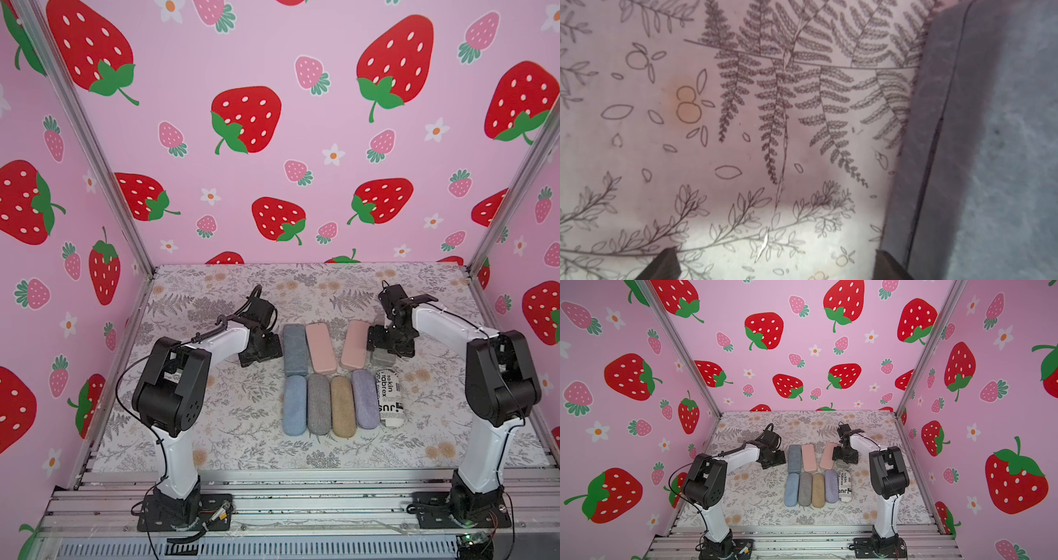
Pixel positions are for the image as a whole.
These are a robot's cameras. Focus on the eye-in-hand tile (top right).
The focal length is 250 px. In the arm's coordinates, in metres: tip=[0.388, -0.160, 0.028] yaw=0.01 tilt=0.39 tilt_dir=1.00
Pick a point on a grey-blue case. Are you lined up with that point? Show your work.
Grey-blue case: at (1015, 155)
Where the gripper would land: (775, 232)
Offset right in the picture ≈ 0.076 m
Offset up in the picture ≈ 0.038 m
Picture right, in the arm's axes = (cos(yaw), sin(yaw)) = (cos(0.01), sin(0.01)) = (1.000, 0.010)
Picture up, in the arm's axes = (-sin(yaw), cos(yaw)) = (-0.010, 1.000)
Move = offset right × picture right + offset up × picture up = 0.076 × (1.000, 0.010) + 0.038 × (-0.010, 1.000) = (0.076, 0.039) m
Target = tip + move = (0.388, -0.160) + (0.076, 0.039) = (0.464, -0.121) m
Distance to move = √(0.076² + 0.039²) = 0.085 m
Lined up (within 0.02 m)? 0.085 ≥ 0.02, so no
